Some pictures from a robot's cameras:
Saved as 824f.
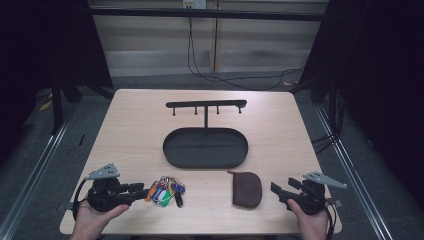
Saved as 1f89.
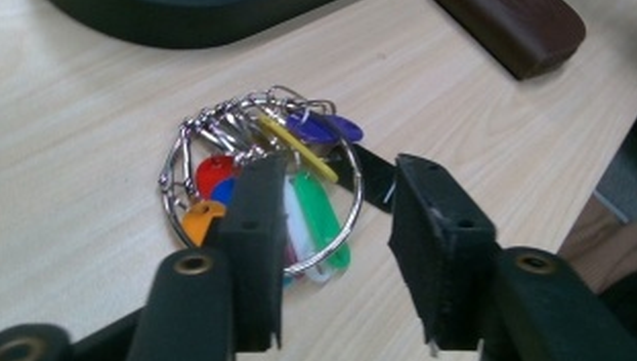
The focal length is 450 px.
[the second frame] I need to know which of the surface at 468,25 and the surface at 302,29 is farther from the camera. The surface at 468,25.
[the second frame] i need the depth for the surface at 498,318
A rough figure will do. 3 inches.
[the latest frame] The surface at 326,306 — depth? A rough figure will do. 7 inches.
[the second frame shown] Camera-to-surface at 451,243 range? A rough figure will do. 3 inches.
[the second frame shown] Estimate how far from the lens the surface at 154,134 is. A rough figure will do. 8 inches.
